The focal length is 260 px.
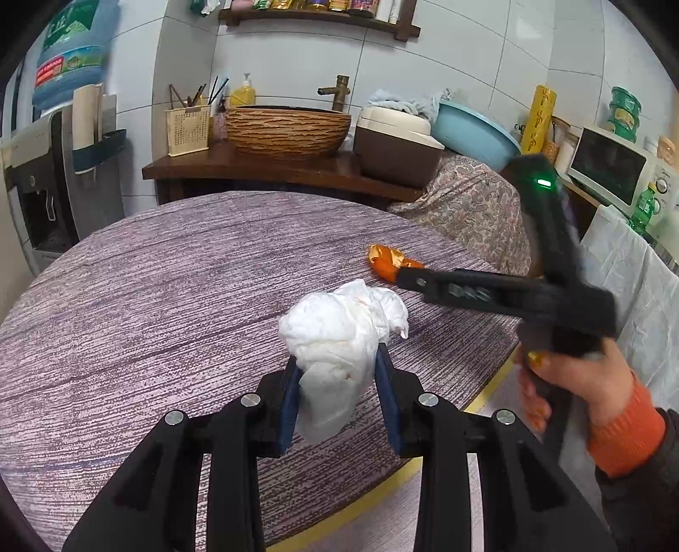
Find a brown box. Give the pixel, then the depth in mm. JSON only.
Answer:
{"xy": [395, 149], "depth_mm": 542}

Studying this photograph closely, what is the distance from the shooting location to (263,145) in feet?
1.90

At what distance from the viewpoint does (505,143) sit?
0.58 m

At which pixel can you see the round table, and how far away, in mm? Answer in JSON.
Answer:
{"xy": [170, 297], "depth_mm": 211}

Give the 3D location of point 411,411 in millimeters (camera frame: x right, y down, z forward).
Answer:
(22, 39, 72)

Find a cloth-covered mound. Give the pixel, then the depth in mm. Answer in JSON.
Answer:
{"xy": [471, 204], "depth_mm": 639}

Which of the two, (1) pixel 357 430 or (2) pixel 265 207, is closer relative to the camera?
(1) pixel 357 430

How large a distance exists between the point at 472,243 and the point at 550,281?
0.68m

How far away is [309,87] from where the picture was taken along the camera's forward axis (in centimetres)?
78.8

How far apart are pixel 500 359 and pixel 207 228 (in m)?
0.39

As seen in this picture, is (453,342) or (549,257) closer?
(549,257)

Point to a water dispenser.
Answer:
(55, 170)

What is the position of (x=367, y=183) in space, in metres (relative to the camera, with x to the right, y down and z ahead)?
(0.066, -0.251, 0.606)

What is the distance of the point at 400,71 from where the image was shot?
74.7 centimetres

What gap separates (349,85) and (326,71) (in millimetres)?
110

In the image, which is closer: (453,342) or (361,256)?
(453,342)

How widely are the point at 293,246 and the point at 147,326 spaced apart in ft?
0.63

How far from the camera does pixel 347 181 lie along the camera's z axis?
0.60 meters

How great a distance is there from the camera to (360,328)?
4.83 inches

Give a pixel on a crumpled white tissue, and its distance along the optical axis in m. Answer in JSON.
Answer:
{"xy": [344, 336], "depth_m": 0.118}

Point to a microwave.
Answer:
[611,170]

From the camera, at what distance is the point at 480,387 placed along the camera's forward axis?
0.657ft

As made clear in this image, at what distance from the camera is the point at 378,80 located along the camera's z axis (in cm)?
77.7
